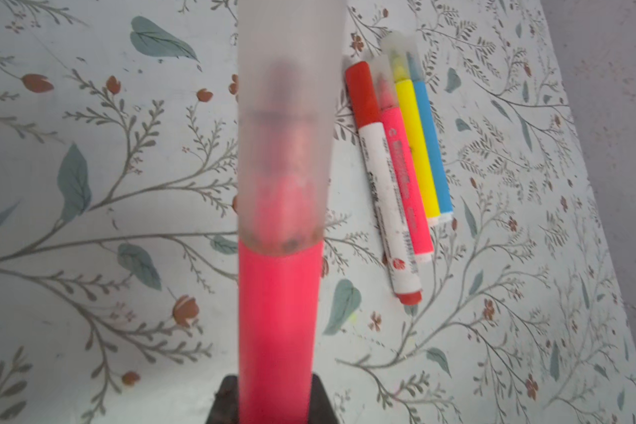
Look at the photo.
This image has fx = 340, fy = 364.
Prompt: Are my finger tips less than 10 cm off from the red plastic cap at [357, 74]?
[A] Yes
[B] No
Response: B

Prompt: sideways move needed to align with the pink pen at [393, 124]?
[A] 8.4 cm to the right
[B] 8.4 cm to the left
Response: A

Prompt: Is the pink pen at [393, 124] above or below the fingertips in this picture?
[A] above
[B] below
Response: A

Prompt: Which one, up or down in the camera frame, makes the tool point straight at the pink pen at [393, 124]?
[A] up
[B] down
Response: A

